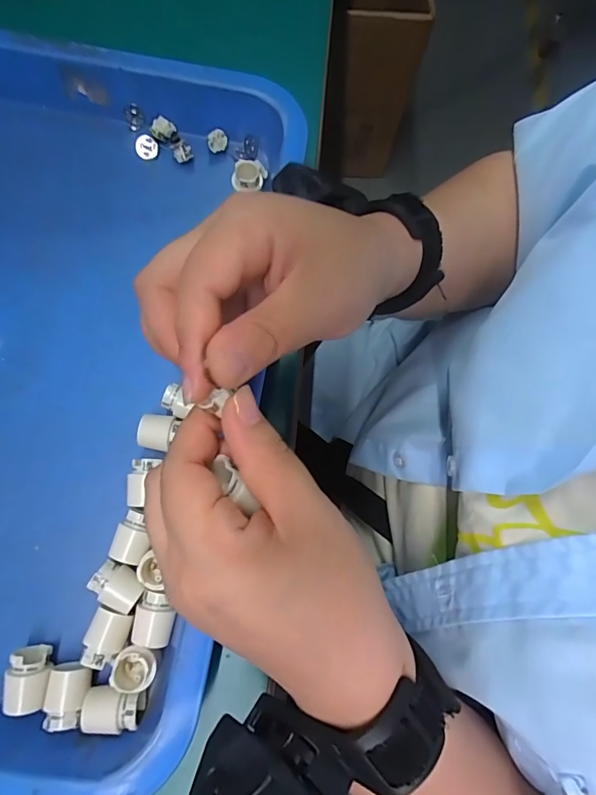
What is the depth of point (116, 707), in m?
0.218
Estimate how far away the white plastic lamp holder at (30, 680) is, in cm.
22.7
